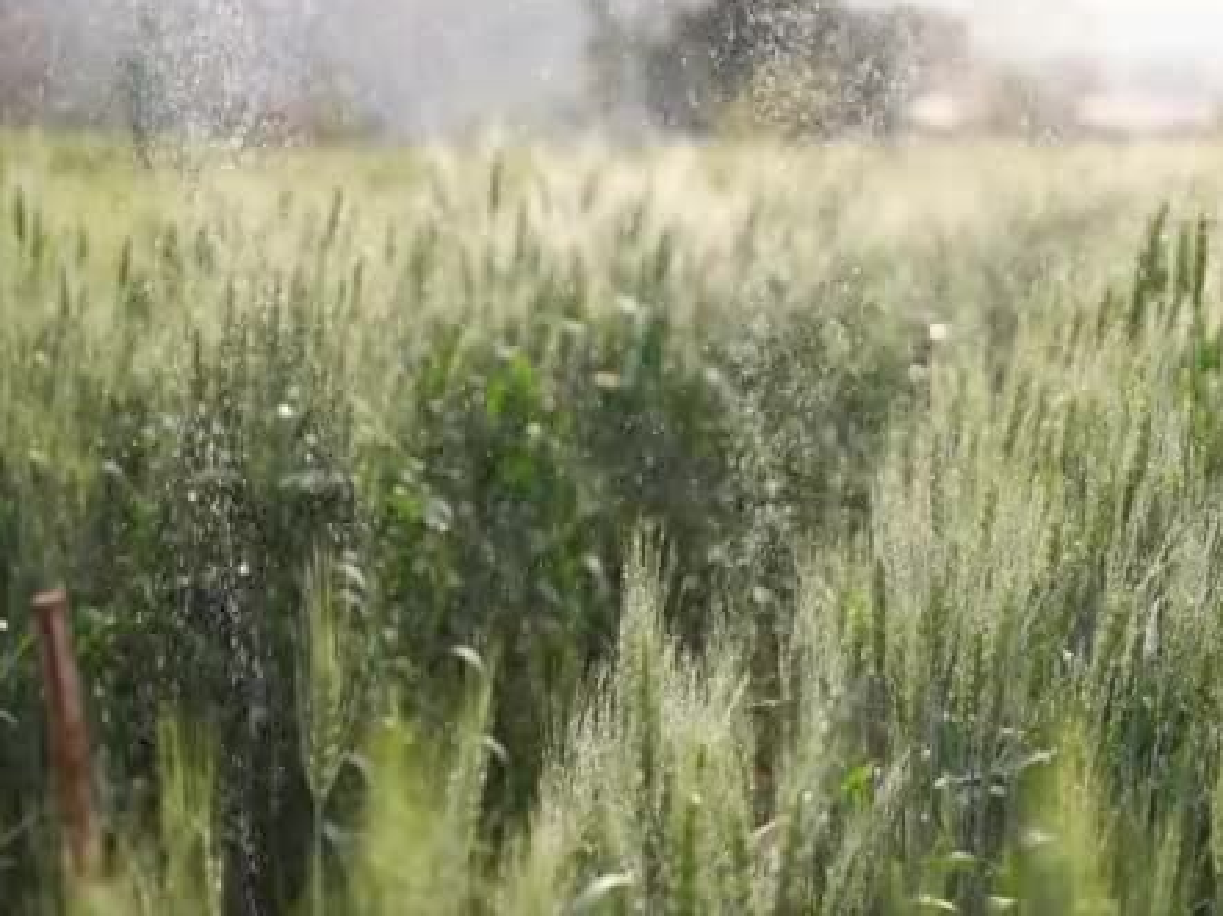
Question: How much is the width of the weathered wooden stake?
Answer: Roughly 0.04 metres

